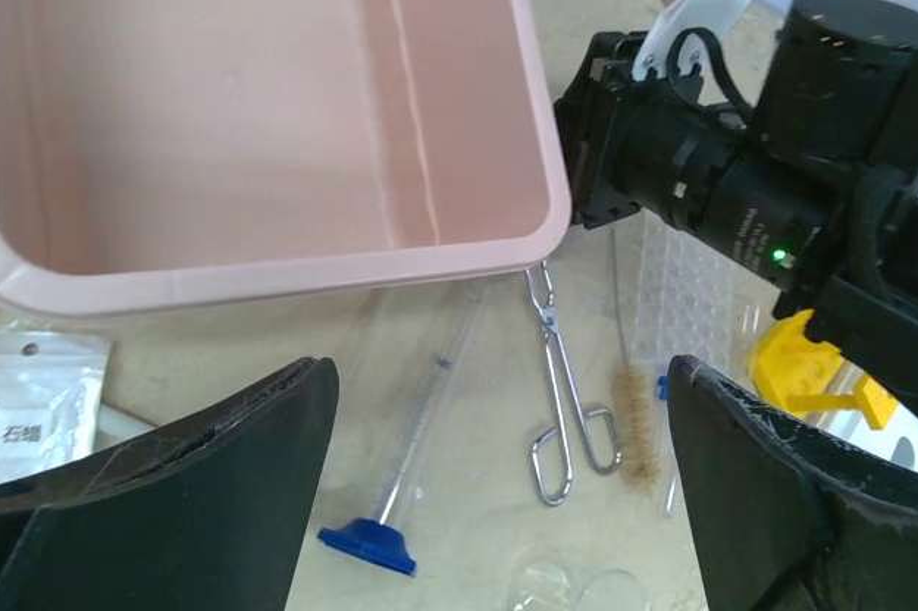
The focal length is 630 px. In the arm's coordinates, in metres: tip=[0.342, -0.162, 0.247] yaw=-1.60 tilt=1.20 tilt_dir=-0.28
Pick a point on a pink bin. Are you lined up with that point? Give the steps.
Pink bin: pixel (244, 118)
Where the gripper would land if lowered vertically: (279, 417)
Gap right in the picture ≈ -0.039 m
Gap up in the picture ≈ 0.162 m
Picture right, in the arm's axes = (cos(yaw), sin(yaw)) = (cos(-1.60), sin(-1.60)) = (-0.029, -1.000)
Picture up, in the arm's axes = (-sin(yaw), cos(yaw)) = (1.000, -0.029)
Move = gap right × picture right + gap up × picture up = -0.039 × (-0.029, -1.000) + 0.162 × (1.000, -0.029) = (0.163, 0.034) m
New position = tip + move = (0.342, -0.162) + (0.163, 0.034) = (0.505, -0.128) m
Distance to move = √(0.163² + 0.034²) = 0.167 m
Lined up (within 0.02 m)? 0.167 ≥ 0.02, so no
